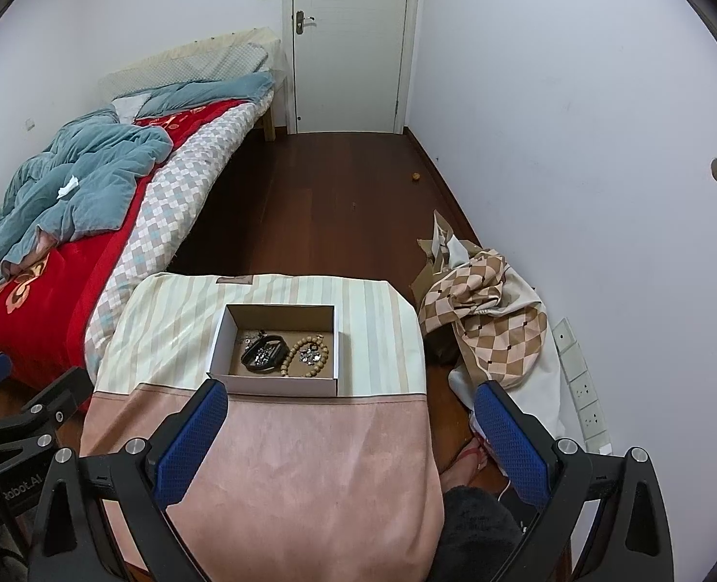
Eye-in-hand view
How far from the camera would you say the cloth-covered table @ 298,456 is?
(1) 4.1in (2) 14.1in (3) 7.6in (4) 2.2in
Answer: 2
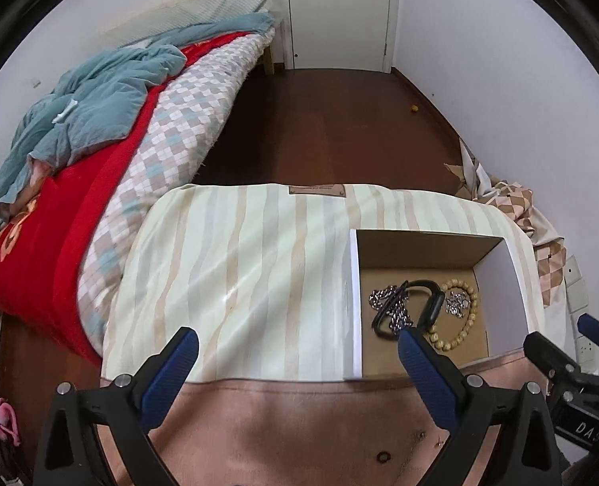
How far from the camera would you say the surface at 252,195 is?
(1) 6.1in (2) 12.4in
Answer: 2
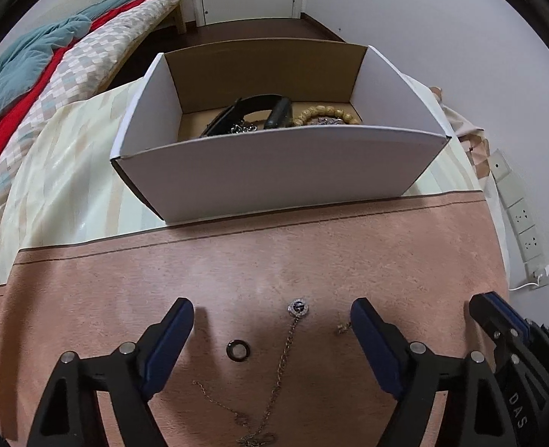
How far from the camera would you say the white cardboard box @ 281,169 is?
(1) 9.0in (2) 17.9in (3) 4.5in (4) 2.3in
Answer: 3
